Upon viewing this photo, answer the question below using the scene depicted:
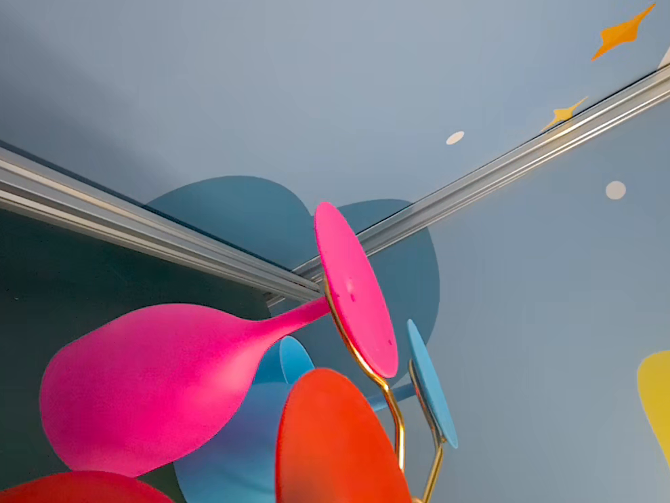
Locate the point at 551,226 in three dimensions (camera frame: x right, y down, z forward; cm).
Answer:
(33.8, -2.8, 79.6)

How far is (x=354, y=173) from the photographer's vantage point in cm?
67.0

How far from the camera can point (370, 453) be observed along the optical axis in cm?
12.3

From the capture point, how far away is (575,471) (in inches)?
28.06

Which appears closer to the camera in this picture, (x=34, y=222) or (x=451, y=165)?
(x=34, y=222)

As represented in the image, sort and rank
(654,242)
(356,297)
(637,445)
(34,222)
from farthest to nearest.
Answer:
(654,242) > (637,445) > (34,222) > (356,297)

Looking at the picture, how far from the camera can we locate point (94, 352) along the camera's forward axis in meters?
0.21

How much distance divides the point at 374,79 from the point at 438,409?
0.35 metres

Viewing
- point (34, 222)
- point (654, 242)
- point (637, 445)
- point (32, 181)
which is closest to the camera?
point (32, 181)

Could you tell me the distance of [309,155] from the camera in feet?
1.91

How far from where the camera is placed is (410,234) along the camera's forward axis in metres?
0.87

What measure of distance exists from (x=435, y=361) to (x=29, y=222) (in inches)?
25.45

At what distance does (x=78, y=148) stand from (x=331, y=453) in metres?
0.41

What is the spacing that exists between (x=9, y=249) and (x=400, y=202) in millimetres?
604

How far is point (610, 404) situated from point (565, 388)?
61 mm

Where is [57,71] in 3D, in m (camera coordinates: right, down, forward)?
(-0.205, -0.121, 0.338)

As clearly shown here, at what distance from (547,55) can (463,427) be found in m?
0.51

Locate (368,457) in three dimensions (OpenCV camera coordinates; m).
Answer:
(0.009, 0.053, 0.121)

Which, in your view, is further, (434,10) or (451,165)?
(451,165)

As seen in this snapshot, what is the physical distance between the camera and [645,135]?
781mm

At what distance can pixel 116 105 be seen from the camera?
0.39 meters

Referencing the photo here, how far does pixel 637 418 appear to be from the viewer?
27.76 inches

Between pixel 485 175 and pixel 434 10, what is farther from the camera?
pixel 485 175
